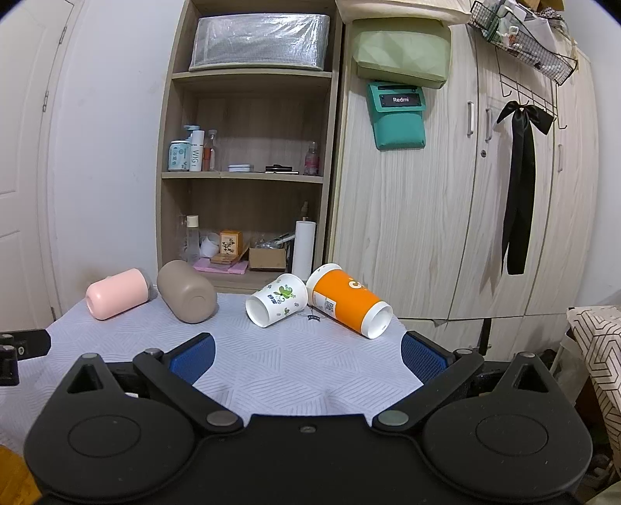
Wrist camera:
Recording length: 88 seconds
**Question:** Which is farther from the spot the photo was taken from, pixel <307, 399> or the black ribbon located at <518, 187>?
**Answer:** The black ribbon located at <518, 187>

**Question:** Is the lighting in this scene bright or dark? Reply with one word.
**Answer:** Bright

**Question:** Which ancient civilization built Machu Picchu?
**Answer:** The Inca

**Question:** In this picture, how far from the camera is the wooden wardrobe located at <446, 214>?
**Answer:** ~0.712 m

**Question:** Compare the taupe cup located at <186, 291> with the green pouch located at <398, 117>: which one is closer to the camera?
**Answer:** The taupe cup

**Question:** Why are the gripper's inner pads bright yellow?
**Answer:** They aren't yellow; they're blue.

**Question:** What's the depth to the pink cup located at <117, 294>?
**Answer:** ~0.382 m

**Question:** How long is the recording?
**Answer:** 88 seconds

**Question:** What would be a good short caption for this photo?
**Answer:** Cups lying before a robot gripper

